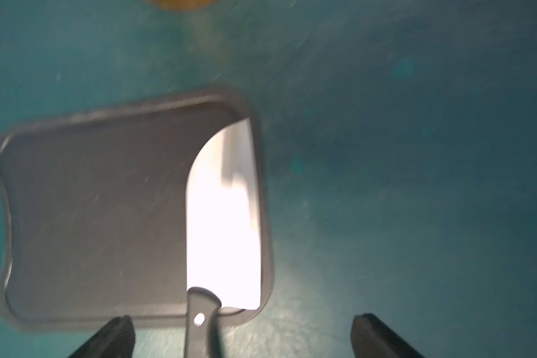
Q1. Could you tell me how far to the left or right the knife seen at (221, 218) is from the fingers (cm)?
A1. 2.0 cm left

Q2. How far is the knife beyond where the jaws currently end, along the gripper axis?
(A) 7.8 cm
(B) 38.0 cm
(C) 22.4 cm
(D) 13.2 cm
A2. (D) 13.2 cm

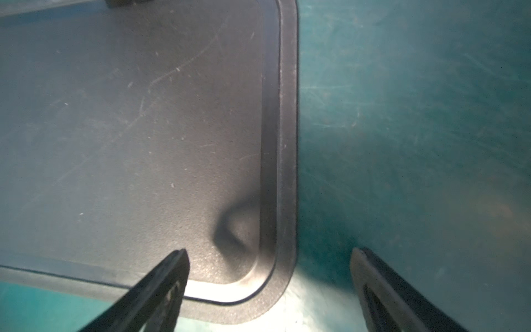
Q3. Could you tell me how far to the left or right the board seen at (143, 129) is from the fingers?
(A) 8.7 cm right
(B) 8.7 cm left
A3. (B) 8.7 cm left

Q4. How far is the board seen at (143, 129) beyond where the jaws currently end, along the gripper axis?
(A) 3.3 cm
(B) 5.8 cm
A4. (B) 5.8 cm

